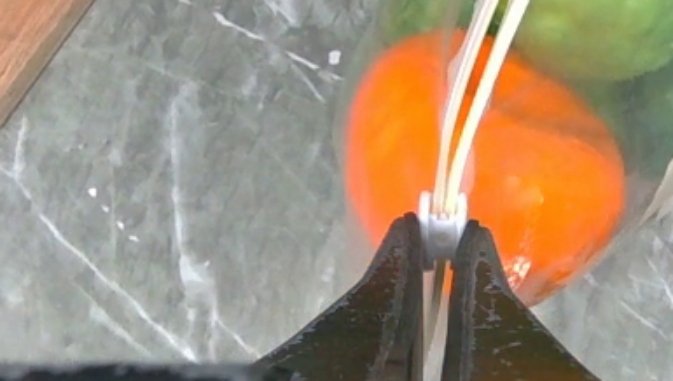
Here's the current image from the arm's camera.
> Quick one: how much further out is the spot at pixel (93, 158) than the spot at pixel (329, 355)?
~293 mm
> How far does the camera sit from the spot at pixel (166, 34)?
~385 mm
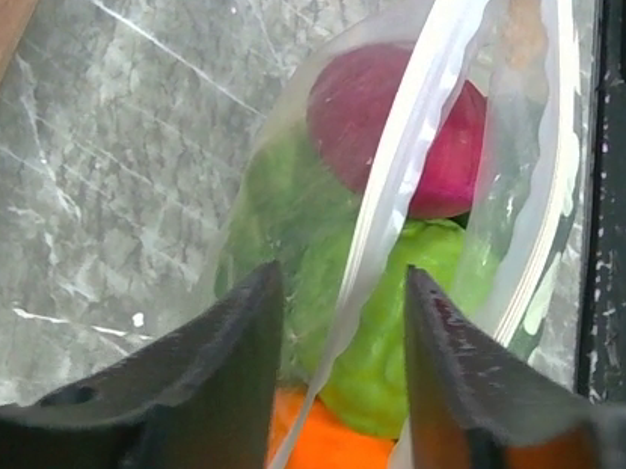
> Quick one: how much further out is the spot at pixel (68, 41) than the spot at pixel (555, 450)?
~361 mm
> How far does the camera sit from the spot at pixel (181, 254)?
~374 mm
